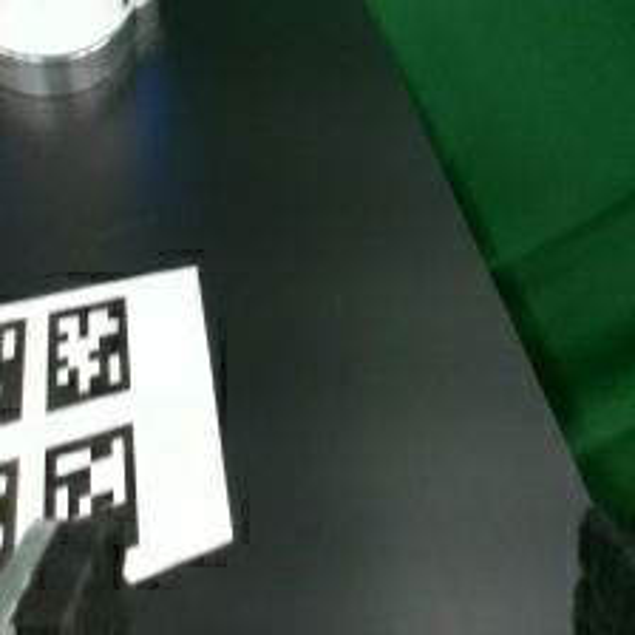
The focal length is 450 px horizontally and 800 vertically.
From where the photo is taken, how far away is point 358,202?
0.408 m

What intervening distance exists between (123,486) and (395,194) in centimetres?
27.3

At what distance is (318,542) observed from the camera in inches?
10.62

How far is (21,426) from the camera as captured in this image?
0.873 feet

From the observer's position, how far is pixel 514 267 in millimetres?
714

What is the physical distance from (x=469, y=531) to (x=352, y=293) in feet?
0.434

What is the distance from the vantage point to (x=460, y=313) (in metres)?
0.371

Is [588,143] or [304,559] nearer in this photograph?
[304,559]

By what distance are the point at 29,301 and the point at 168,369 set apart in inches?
3.86

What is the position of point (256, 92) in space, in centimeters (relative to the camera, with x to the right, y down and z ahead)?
(-6.6, -12.5, 45.2)

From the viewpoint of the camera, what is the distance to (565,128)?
61.4cm

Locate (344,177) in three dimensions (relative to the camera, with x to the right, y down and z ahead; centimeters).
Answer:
(2.1, -7.1, 41.9)

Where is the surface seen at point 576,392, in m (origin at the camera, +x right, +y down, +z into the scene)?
(0.416, 0.074, 0.733)

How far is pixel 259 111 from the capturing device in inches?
17.28

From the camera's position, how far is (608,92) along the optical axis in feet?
1.890

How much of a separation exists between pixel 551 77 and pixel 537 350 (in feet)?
0.846

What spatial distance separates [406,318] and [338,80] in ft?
0.657

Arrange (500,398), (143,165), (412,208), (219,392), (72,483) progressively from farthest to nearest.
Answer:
1. (412,208)
2. (143,165)
3. (500,398)
4. (219,392)
5. (72,483)

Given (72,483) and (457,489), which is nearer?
(72,483)

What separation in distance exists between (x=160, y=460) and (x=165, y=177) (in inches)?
6.22

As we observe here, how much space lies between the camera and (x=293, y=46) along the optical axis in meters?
0.502

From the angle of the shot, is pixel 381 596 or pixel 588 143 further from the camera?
pixel 588 143

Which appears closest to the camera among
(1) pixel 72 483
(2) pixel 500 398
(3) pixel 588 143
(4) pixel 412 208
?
(1) pixel 72 483
